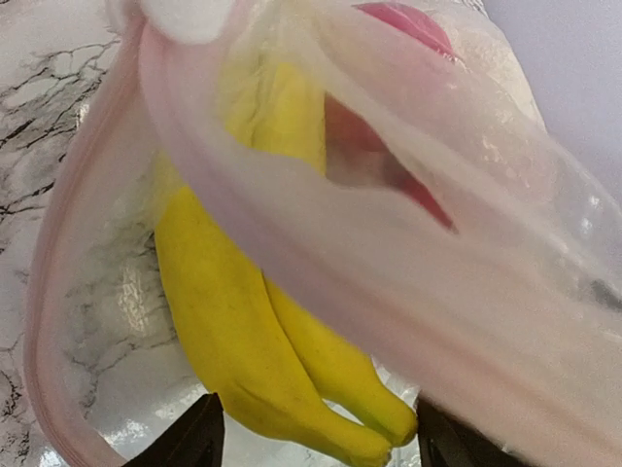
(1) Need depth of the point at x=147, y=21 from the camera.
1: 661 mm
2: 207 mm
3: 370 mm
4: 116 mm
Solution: 4
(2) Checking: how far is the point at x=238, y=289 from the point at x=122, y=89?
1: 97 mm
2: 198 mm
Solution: 1
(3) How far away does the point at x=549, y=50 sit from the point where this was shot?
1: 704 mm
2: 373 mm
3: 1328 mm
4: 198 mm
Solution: 2
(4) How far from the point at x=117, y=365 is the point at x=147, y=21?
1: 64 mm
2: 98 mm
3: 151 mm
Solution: 3
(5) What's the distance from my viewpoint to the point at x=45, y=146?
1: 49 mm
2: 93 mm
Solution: 2
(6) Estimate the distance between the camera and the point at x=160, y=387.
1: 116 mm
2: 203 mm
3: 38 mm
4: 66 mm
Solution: 1
